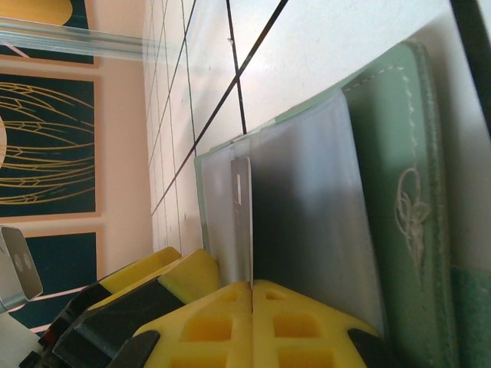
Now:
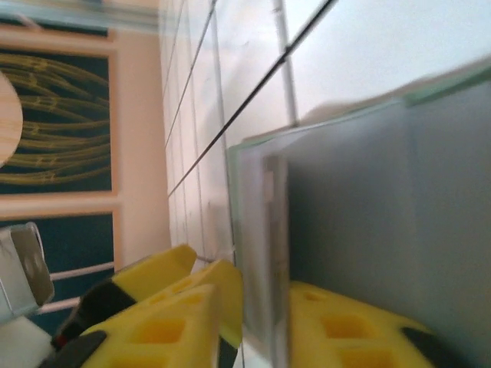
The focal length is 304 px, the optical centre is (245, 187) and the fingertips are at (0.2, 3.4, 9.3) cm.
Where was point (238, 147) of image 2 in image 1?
[204, 155]
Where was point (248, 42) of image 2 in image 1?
[212, 66]
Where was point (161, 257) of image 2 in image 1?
[147, 261]
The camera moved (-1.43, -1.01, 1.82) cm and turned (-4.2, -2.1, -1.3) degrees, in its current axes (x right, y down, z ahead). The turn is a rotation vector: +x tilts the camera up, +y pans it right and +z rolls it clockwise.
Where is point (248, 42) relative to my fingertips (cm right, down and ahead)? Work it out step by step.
Same point in image 1: (212, 66)
Lens distortion: small
Corrected for the turn = (212, 66) rotated by (4.2, 2.1, 1.3) degrees = (225, 39)
Shift in x = 225 - 248 = -23 px
Pixels from centre = 225 - 245 = -20 px
Depth = (focal length × move right - pixels from centre × move ahead) / shift = (304 × (-1.43) - (-20) × 1.82) / (-23) = (-434.72 - (-36.4)) / (-23) = -398.32 / (-23) = 17.3 cm
Right of the camera = (x - centre x) × depth / focal length = (248 - 245) × 17.3 / 304 = 0.2 cm
Down from the camera = (y - centre y) × depth / focal length = (42 - 187) × 17.3 / 304 = -8.3 cm
Offset = (right, down, depth) - fingertips = (0.2, -8.3, 17.3) - (0.2, 3.4, 9.3) = (0.0, -11.7, 8.0) cm
Between the fingers? no
